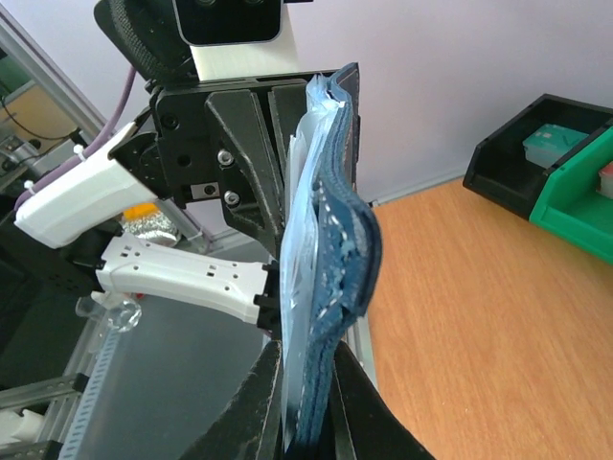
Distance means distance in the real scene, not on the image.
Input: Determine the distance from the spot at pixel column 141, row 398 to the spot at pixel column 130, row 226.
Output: ~15.9 inches.
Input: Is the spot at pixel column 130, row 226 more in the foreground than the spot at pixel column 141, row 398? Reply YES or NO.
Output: NO.
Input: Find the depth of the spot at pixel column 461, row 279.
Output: ~20.5 inches.
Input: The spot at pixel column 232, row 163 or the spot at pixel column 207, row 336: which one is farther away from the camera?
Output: The spot at pixel column 207, row 336.
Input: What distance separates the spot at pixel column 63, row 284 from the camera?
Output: ~17.3 inches.
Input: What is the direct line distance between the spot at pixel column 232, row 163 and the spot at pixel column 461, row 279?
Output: ~17.5 inches.
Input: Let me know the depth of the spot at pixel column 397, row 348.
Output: ~19.5 inches.
